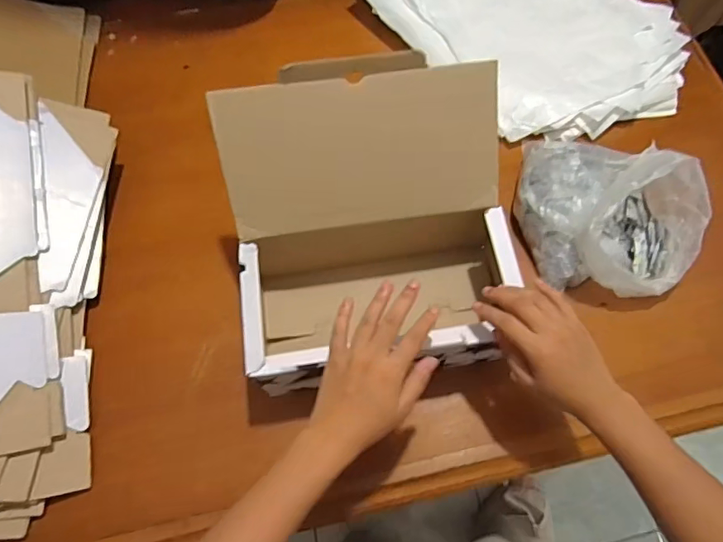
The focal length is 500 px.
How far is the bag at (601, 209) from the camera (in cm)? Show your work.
Opposite edges: (513, 213), (711, 213)
Physical span ≈ 23.0 cm
Span in pixels = 711 - 513 = 198 px
Depth = focal length · physical span / span in pixels = 500 · 23.0 / 198 = 58.1 cm
